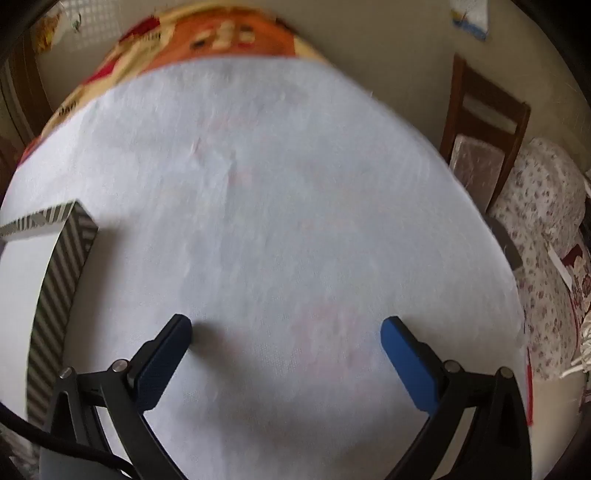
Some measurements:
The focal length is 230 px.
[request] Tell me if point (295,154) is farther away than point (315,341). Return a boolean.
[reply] True
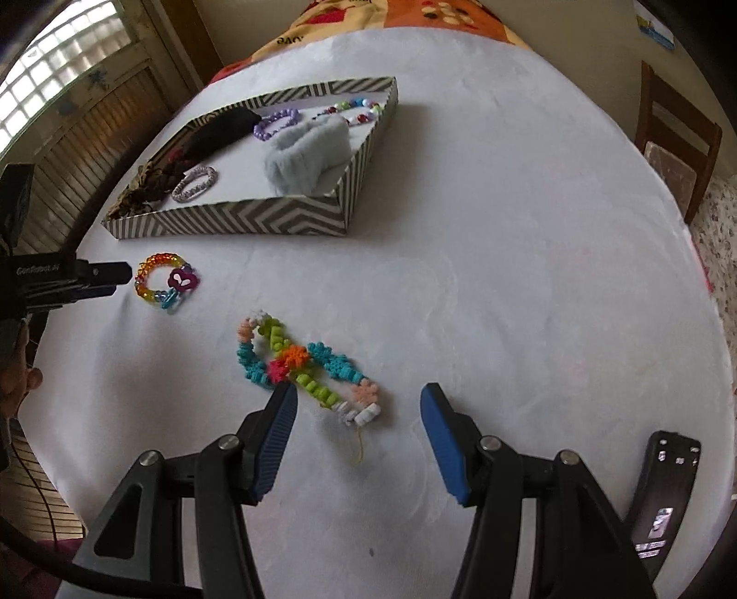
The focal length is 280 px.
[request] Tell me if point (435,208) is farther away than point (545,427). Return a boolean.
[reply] True
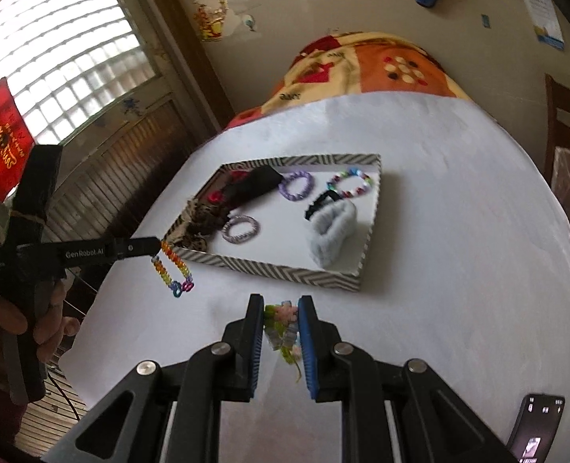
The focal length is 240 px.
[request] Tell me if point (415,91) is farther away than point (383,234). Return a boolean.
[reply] True
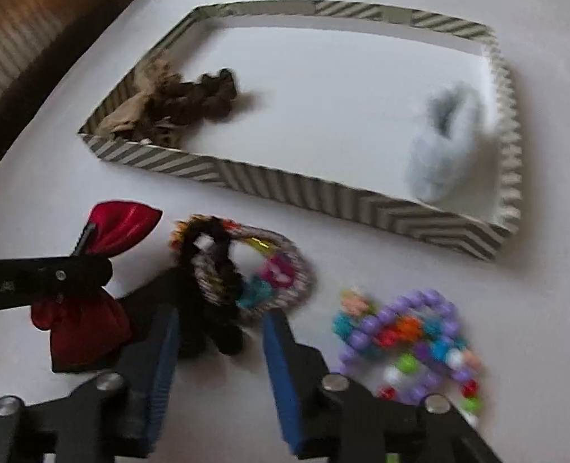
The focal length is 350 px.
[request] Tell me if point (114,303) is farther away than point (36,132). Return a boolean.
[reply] False
